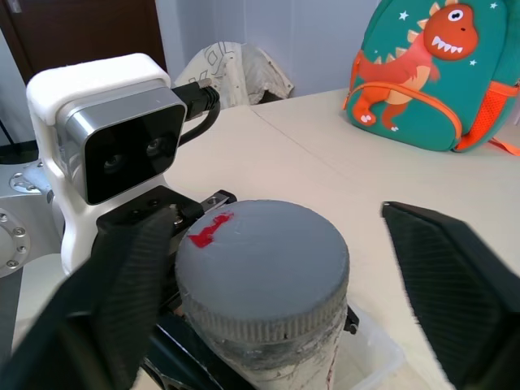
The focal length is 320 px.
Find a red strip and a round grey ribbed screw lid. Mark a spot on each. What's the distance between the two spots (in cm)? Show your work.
Red strip: at (203, 239), depth ≈ 9.0 cm
Round grey ribbed screw lid: at (262, 264), depth ≈ 8.3 cm
Difference in the image plane ≈ 1.7 cm
Depth difference = 9.0 - 8.3 = 0.7 cm
Distance = √(difference in the image plane² + depth difference²) = √(1.7² + 0.7²) = 1.8 cm
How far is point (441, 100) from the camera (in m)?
0.470
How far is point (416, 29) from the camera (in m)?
0.494
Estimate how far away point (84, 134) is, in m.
0.098
